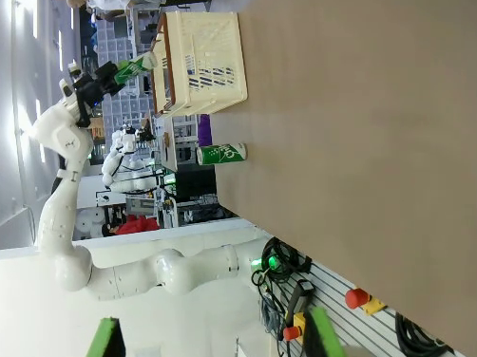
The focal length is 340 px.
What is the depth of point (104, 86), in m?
0.946
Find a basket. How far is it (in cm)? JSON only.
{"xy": [201, 62], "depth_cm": 82.9}
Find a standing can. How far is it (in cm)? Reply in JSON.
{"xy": [222, 153], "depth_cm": 93.8}
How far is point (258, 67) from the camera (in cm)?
77.5
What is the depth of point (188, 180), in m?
3.618
